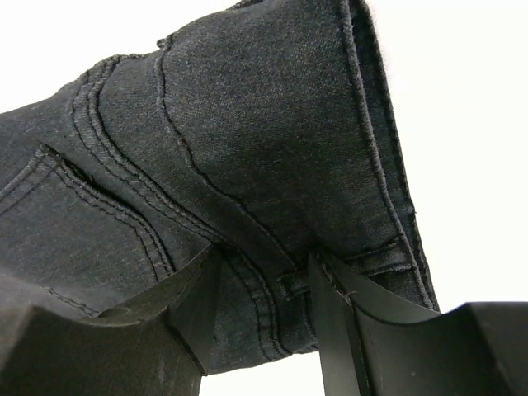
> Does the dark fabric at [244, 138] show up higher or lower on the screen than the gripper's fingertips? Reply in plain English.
In the image, the dark fabric at [244, 138] appears higher than the gripper's fingertips.
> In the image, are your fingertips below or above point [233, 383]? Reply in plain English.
In the image, the fingertips are above point [233, 383].
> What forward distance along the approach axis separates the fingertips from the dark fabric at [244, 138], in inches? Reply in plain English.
The along-axis distance from the fingertips to the dark fabric works out to 0.4 inches.
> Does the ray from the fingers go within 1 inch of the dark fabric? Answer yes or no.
no
